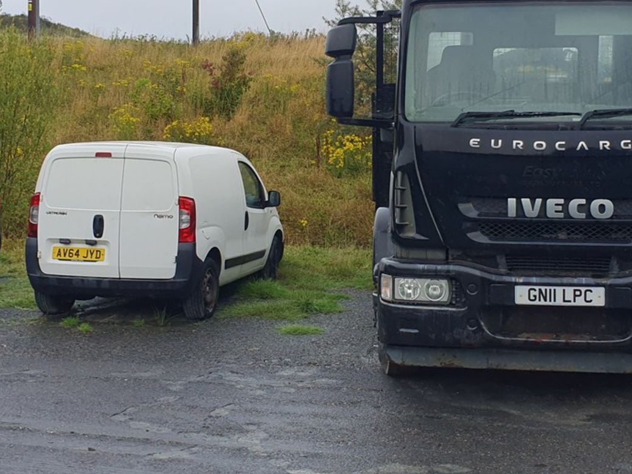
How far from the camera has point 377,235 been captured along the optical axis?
24.8ft

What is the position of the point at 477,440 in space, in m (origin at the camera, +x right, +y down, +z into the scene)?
(0.99, 1.25, 5.66)

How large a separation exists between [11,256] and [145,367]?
681 cm

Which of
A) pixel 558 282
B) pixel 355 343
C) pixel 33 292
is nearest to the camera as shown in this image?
pixel 558 282

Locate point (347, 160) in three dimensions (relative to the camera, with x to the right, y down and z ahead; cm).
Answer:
(63, -151, 1821)

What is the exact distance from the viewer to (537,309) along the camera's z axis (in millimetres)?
5847

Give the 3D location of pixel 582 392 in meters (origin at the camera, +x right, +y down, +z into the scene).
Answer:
(1.97, 1.16, 6.75)

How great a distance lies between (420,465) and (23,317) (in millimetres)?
5823

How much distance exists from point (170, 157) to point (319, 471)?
469 centimetres

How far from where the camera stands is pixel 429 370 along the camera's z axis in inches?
287

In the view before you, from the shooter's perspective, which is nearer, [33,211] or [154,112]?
[33,211]

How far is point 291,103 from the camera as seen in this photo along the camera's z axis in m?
22.1

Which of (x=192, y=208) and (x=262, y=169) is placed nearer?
(x=192, y=208)

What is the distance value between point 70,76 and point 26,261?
1574 centimetres

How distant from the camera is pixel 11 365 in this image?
7799 mm

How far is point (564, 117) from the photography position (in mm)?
5839

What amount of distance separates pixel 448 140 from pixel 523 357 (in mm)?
1512

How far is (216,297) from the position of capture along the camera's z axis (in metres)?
9.81

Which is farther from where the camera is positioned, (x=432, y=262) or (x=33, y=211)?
(x=33, y=211)

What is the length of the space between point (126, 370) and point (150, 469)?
8.19 ft

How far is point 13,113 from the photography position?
14710 mm

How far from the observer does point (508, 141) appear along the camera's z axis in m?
5.79

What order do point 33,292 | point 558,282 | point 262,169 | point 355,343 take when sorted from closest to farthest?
point 558,282
point 355,343
point 33,292
point 262,169
